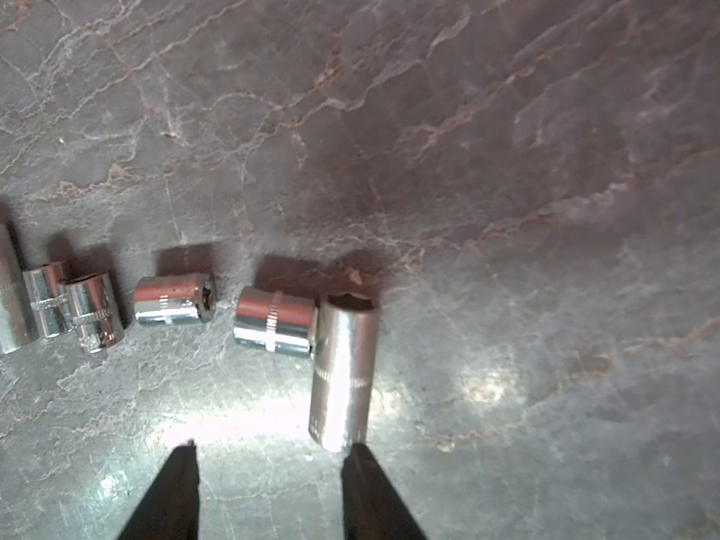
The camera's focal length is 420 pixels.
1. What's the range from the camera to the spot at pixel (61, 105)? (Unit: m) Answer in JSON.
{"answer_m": 0.135}
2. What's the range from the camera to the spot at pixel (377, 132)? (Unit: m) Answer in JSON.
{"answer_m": 0.139}
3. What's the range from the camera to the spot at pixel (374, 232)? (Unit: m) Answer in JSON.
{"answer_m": 0.147}
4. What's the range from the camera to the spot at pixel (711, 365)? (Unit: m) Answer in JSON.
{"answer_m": 0.155}
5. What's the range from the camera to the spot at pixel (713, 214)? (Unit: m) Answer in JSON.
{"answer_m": 0.144}
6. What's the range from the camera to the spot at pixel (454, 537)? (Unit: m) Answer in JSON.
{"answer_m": 0.174}
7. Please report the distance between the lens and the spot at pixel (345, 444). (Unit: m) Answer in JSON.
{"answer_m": 0.148}
